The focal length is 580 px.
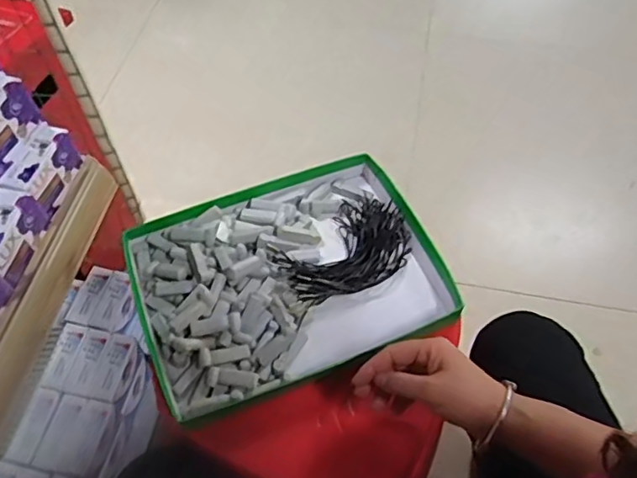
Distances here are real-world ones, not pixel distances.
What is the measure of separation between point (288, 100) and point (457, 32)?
1.907ft

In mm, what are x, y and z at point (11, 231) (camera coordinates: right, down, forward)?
(-309, -7, 581)

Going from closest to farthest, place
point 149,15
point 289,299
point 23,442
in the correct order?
point 289,299, point 23,442, point 149,15

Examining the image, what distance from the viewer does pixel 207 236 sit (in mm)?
627

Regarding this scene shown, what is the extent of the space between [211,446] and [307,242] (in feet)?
0.775

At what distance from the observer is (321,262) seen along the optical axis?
0.652 m

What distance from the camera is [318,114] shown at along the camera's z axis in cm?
190.6

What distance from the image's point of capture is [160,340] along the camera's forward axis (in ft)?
1.909

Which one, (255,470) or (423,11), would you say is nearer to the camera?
(255,470)

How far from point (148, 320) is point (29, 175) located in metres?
0.201

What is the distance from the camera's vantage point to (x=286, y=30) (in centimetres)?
188.5

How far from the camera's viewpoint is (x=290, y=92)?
1.892 metres

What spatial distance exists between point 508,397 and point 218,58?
5.469 ft

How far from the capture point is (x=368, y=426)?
57.8 centimetres

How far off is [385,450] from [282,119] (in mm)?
1522

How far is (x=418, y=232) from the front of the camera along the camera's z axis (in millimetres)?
651

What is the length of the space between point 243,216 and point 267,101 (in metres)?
1.334

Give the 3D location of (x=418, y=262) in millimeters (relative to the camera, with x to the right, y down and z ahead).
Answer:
(111, 27, 645)

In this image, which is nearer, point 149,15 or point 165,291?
point 165,291

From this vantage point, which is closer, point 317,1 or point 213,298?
point 213,298

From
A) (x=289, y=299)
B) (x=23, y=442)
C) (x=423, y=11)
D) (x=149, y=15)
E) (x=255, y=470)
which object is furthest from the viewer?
(x=149, y=15)

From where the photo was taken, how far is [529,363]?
0.678m

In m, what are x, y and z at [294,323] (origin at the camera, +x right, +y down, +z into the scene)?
(-0.025, 0.088, 0.601)
